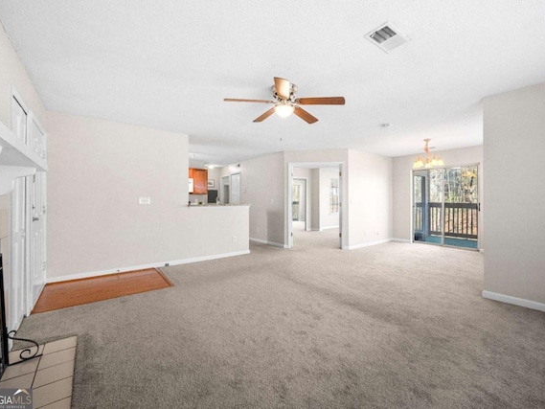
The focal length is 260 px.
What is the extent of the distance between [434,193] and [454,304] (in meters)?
4.95

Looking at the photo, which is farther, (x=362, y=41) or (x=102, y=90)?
(x=102, y=90)

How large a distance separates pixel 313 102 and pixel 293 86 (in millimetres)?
279

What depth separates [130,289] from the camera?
344 centimetres

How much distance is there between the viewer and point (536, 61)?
2297mm

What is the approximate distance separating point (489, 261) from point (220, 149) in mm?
5571

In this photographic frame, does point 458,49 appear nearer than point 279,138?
Yes

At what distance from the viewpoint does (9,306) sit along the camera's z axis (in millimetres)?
2140

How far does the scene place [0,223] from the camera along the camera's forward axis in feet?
5.91

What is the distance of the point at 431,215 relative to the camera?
23.7 feet

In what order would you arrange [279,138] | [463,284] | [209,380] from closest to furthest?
[209,380] → [463,284] → [279,138]

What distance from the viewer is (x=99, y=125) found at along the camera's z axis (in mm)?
4031

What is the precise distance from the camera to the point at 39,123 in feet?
10.4

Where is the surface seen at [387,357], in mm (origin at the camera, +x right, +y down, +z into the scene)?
(861, 1145, 1889)

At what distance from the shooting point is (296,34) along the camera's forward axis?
197 cm

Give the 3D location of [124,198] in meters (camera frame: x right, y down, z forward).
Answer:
(-2.42, -0.09, 4.26)

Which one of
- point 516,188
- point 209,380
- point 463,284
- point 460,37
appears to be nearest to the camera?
point 209,380

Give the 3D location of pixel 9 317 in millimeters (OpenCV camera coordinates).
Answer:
(-2157, 927, 2142)

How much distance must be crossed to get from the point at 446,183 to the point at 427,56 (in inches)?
214

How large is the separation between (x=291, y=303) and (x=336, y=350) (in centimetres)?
97

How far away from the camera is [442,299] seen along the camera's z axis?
2991 mm

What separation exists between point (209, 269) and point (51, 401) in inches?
112
